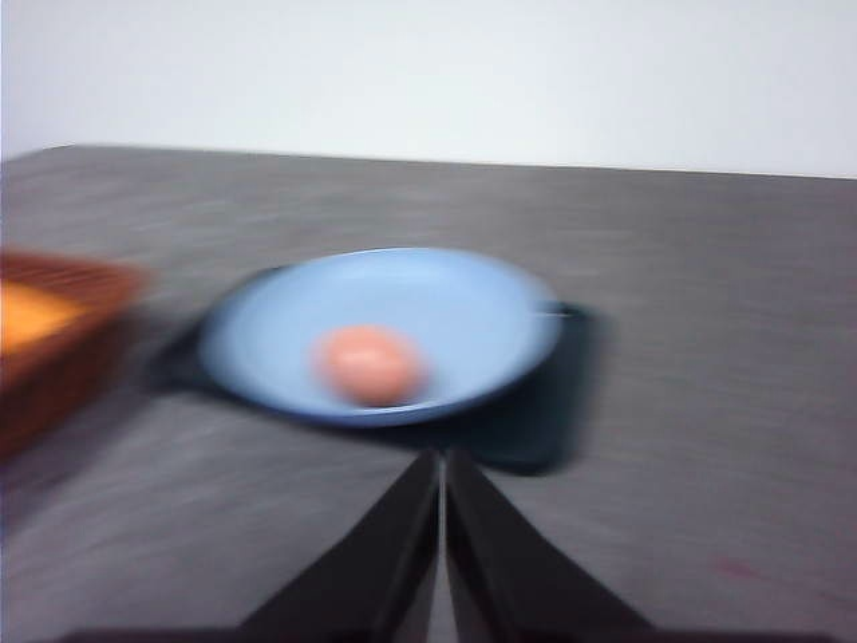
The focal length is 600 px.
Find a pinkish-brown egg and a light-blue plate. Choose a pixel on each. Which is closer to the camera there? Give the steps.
Pinkish-brown egg: pixel (367, 362), depth ~ 31.9 cm
Light-blue plate: pixel (477, 318), depth ~ 40.1 cm
Compare the depths: 31.9 < 40.1
Answer: pinkish-brown egg
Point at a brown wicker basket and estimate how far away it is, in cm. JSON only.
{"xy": [51, 375], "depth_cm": 32.3}
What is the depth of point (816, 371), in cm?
35.7
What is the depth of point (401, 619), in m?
0.072
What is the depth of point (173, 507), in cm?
28.8
